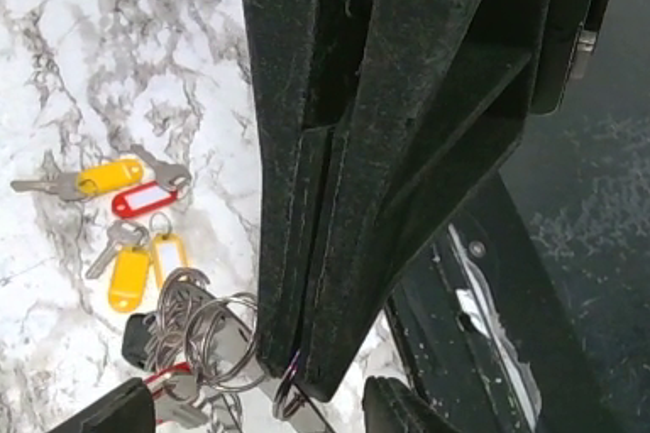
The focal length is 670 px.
After giving the photo a quarter turn to the right, is the gripper above or below the yellow-tagged key seen at 170,251? Answer: below
A horizontal line sweeps up the photo from the bottom edge. Which of the yellow-tagged key seen at 170,251 or the yellow tag seen at 124,173 does it touch first? Answer: the yellow-tagged key
If a curtain were drawn across the photo starting from the left edge, would the yellow tag seen at 124,173 be hidden before the centre is? Answer: yes
